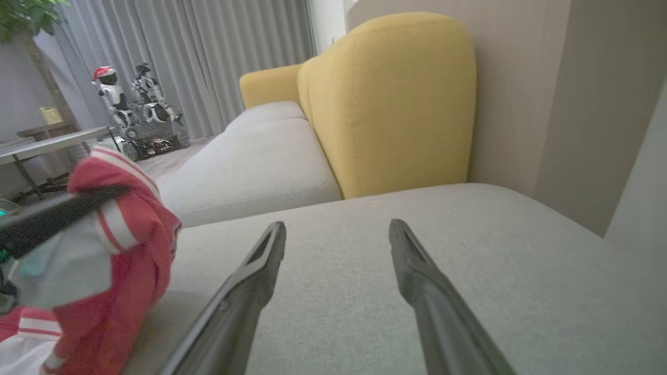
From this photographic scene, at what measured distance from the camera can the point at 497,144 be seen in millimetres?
547

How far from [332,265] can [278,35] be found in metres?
3.733

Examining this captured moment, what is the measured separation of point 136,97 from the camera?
2915 mm

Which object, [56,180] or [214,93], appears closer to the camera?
[56,180]

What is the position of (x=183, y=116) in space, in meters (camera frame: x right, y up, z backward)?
(-1.868, 1.140, -3.150)

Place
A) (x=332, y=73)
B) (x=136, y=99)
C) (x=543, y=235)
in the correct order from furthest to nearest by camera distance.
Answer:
(x=136, y=99)
(x=332, y=73)
(x=543, y=235)

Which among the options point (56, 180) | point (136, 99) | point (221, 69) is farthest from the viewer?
point (221, 69)

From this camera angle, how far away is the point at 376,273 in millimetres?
293

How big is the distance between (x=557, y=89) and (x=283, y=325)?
541 mm

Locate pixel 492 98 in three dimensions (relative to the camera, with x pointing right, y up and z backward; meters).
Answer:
(0.333, 0.232, -0.531)

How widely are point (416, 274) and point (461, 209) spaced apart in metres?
0.365

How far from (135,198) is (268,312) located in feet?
0.520

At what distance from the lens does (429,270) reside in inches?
3.18

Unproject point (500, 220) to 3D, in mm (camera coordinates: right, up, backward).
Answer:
(238, -17, -363)

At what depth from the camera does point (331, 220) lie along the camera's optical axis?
0.416 m

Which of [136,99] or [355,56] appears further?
[136,99]

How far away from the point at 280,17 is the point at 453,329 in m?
3.949

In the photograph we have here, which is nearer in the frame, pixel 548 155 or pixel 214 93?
pixel 548 155

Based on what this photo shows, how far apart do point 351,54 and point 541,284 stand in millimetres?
498

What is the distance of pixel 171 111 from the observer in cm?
300.5

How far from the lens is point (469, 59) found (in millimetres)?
515

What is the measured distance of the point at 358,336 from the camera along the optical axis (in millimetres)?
230

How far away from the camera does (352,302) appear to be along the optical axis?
262 millimetres
